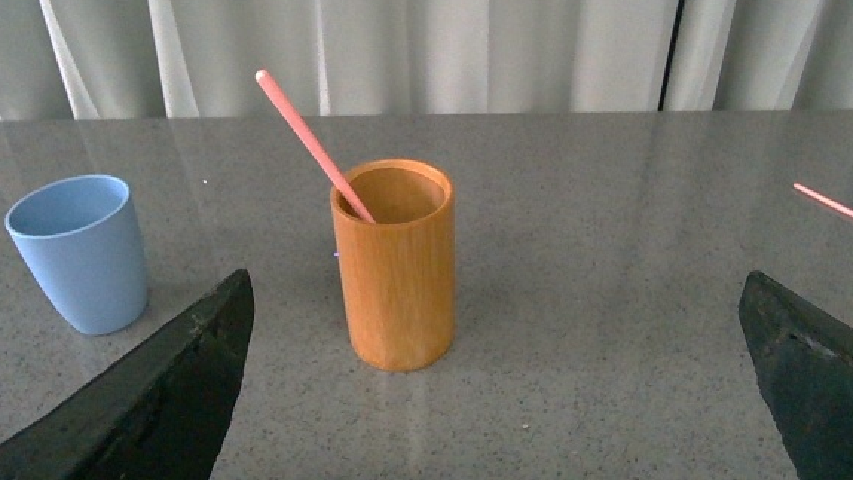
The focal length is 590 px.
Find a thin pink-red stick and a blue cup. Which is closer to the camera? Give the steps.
Thin pink-red stick: pixel (263, 79), depth: about 32.1 cm
Blue cup: pixel (88, 265), depth: about 39.9 cm
Compare the depths: 32.1 < 39.9
Closer to the camera: thin pink-red stick
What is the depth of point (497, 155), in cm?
67.5
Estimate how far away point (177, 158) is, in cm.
66.9
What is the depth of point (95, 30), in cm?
70.0
